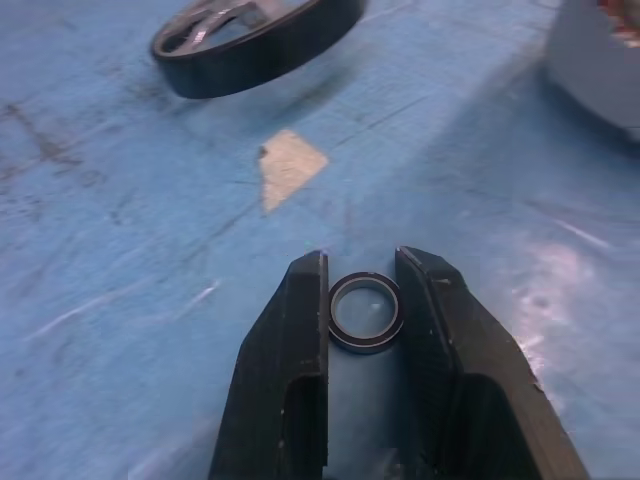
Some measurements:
For the point at x=459, y=457 and the point at x=134, y=227, whose distance to the camera is larger? Answer: The point at x=134, y=227
What's the distance from my viewpoint to the point at x=157, y=144, in inches? Answer: 5.5 in
Could you figure out which of the point at x=478, y=352 and the point at x=38, y=368 is farther away? Answer: The point at x=38, y=368
Depth-wise, which is further back, the point at x=603, y=348 or the point at x=254, y=235? Answer: The point at x=254, y=235
Could you tell me how far apart the point at x=38, y=368 and the point at x=254, y=235 really are, in inches? Answer: 2.5 in
